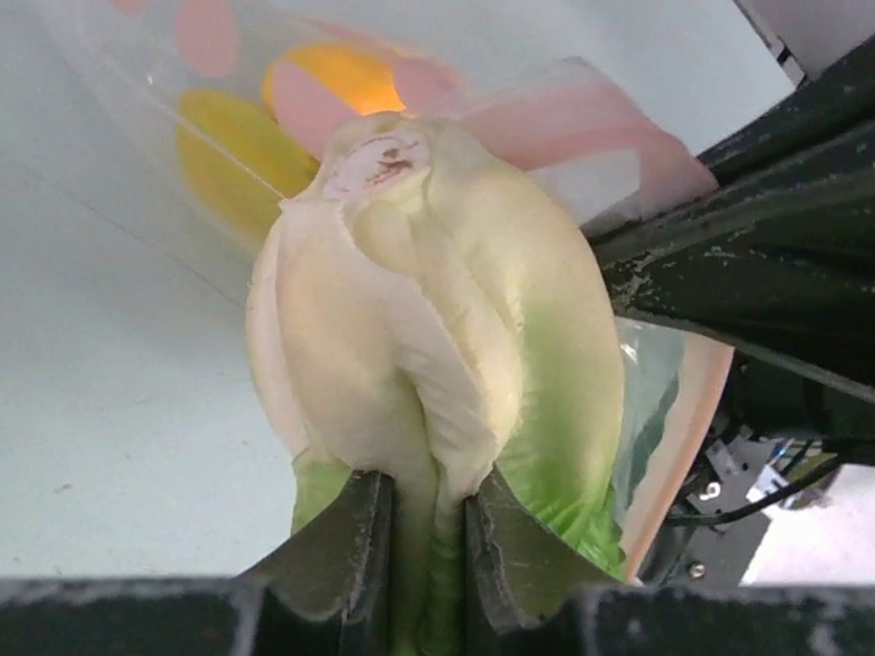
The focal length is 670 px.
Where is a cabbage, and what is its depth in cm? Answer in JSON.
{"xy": [435, 355], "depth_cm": 11.4}
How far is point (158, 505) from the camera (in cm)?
32.8
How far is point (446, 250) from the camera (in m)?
0.117
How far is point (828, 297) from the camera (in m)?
0.123
